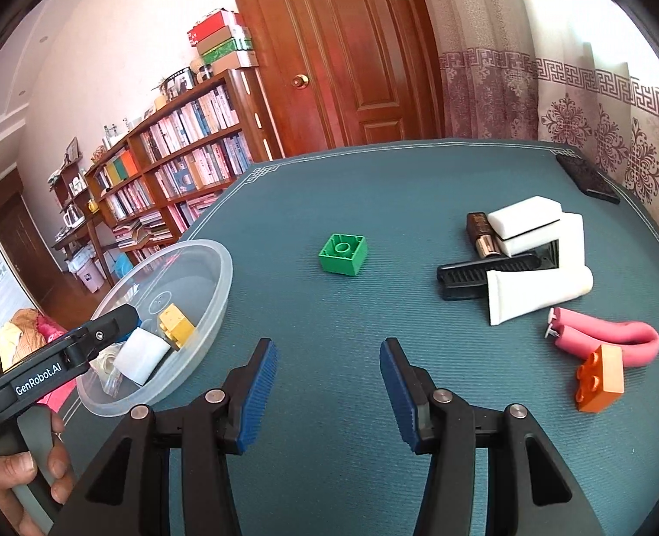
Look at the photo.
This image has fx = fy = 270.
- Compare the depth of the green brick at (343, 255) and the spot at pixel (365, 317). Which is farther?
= green brick at (343, 255)
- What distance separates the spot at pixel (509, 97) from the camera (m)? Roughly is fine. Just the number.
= 0.42
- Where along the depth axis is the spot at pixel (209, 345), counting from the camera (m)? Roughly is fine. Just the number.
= 0.19
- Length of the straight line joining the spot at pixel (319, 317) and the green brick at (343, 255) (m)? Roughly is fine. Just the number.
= 0.06
